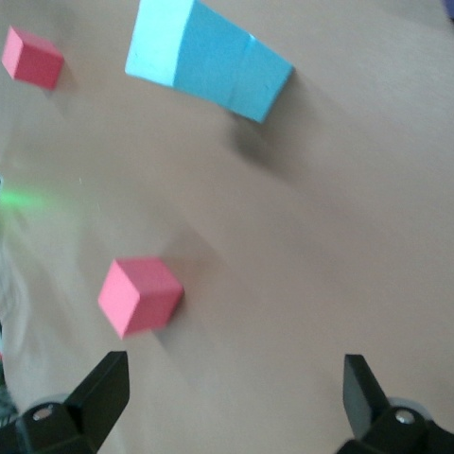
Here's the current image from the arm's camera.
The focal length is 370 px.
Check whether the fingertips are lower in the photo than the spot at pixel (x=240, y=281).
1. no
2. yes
2
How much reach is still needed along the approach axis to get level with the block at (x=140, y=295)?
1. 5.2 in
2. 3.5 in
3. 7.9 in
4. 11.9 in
3
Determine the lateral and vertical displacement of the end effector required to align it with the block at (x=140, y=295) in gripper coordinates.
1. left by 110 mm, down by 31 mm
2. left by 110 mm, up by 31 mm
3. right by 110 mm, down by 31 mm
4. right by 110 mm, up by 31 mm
1
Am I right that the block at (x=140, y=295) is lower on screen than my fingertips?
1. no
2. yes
1
